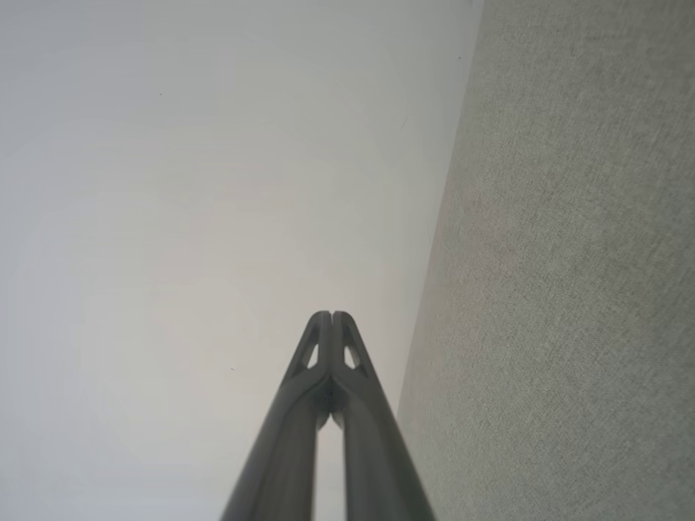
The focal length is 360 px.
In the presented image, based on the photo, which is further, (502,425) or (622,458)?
(502,425)

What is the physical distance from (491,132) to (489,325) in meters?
0.144

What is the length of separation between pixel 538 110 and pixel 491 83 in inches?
3.12

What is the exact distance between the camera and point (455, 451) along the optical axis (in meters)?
0.327

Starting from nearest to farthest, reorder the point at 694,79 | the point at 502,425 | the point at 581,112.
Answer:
the point at 694,79 < the point at 581,112 < the point at 502,425

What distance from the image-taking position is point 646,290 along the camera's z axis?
0.463 ft

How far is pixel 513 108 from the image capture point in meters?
0.241

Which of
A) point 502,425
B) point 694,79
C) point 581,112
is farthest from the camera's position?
point 502,425

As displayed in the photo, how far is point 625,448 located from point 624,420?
11 mm

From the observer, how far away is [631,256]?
0.484ft

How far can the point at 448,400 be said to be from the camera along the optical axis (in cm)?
34.5

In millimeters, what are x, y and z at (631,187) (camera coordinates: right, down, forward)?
(115, -29, 148)

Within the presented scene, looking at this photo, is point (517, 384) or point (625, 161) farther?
point (517, 384)

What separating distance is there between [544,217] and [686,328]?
0.090 meters

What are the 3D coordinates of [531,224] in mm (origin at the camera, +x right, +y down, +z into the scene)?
(107, -21, 216)

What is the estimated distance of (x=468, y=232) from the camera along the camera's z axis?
0.308m

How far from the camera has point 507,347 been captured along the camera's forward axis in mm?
240

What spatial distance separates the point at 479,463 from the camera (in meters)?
0.280

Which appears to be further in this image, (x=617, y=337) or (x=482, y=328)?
(x=482, y=328)

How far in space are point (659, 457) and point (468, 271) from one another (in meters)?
0.185

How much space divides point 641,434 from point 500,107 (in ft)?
0.701

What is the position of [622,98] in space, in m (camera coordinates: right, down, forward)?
(0.115, -0.068, 0.152)

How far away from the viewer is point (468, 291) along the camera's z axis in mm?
304
